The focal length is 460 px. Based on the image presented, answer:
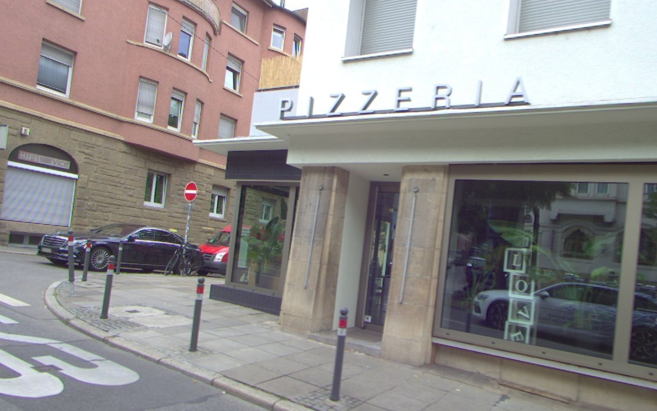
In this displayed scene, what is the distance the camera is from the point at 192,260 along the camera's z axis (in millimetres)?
14986

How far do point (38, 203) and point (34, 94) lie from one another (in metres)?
3.93

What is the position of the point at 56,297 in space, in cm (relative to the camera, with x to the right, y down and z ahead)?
(-456, 151, 803)

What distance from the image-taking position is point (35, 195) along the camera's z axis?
732 inches

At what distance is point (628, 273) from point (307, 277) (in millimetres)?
4299

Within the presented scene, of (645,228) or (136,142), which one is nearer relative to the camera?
(645,228)

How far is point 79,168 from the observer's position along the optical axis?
1977 centimetres

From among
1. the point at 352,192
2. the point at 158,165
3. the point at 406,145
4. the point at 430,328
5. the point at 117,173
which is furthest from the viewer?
the point at 158,165

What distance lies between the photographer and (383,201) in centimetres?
802

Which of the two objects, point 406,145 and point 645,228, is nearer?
point 645,228

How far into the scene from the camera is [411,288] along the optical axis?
615 centimetres

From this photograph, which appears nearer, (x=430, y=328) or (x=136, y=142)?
(x=430, y=328)

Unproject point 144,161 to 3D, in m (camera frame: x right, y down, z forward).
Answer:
(-8.36, -1.90, 22.02)

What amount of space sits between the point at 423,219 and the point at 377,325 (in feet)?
9.66

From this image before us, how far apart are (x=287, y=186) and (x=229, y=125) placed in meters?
18.8

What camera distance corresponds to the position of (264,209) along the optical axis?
28.1m

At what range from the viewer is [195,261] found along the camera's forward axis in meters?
15.2

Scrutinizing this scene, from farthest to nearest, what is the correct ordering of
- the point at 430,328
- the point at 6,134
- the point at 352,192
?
the point at 6,134 → the point at 352,192 → the point at 430,328

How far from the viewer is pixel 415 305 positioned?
6095 millimetres

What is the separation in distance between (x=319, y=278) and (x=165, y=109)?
17.5 metres

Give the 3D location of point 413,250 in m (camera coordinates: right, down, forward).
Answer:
(1.17, 0.60, 6.26)

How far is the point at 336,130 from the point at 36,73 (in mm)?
16314

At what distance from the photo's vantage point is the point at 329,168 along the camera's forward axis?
7.32m
